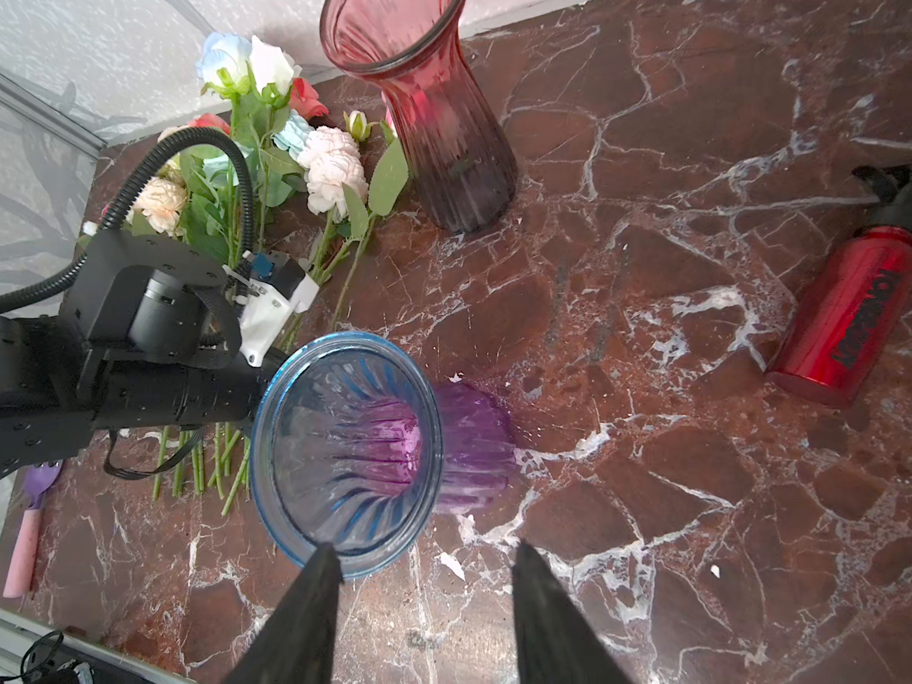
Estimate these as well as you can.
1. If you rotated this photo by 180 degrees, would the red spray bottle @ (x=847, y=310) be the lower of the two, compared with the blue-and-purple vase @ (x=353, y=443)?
Yes.
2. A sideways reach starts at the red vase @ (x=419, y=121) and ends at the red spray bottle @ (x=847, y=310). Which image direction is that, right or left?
Right.
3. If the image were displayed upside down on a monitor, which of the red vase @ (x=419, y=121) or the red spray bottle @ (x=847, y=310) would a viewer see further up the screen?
The red spray bottle.
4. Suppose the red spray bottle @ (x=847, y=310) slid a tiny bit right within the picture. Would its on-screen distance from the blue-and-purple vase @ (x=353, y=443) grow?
Yes.
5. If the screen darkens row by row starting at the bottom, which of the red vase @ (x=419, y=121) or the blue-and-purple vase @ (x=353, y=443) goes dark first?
The blue-and-purple vase.
